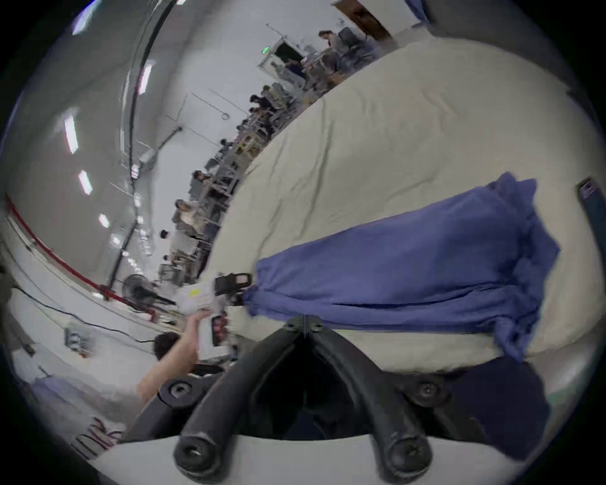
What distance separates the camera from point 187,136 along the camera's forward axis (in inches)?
271.81

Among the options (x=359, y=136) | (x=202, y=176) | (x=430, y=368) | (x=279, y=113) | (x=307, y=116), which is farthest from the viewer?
(x=279, y=113)

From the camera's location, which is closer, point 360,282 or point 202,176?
point 360,282

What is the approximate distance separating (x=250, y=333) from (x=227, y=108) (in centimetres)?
855.8

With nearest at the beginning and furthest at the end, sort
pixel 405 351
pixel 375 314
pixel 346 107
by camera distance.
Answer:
1. pixel 405 351
2. pixel 375 314
3. pixel 346 107

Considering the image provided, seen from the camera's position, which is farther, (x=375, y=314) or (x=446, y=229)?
(x=375, y=314)

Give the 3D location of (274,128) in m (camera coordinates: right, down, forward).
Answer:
(-0.810, -3.298, 4.457)

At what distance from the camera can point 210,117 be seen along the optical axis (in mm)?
6144

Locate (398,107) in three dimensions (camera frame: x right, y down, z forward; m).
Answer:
(0.259, -0.368, 0.351)

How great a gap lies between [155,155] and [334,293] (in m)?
7.689

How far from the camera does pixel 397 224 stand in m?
0.243

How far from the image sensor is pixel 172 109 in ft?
17.737

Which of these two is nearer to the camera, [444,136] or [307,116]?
[444,136]

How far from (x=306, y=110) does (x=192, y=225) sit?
265.1 cm

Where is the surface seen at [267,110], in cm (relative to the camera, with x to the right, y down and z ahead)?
(-94.5, -353.0, 389.4)

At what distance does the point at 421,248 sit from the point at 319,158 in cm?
44.6

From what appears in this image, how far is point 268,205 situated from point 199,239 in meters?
3.396

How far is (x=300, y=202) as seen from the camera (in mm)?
501

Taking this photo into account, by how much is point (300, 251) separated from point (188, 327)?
0.359 m

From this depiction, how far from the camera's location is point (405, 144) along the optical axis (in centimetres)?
29.3

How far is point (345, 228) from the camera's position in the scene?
332mm

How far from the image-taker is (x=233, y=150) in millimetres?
2370

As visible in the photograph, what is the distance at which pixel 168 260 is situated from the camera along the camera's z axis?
489.9 cm
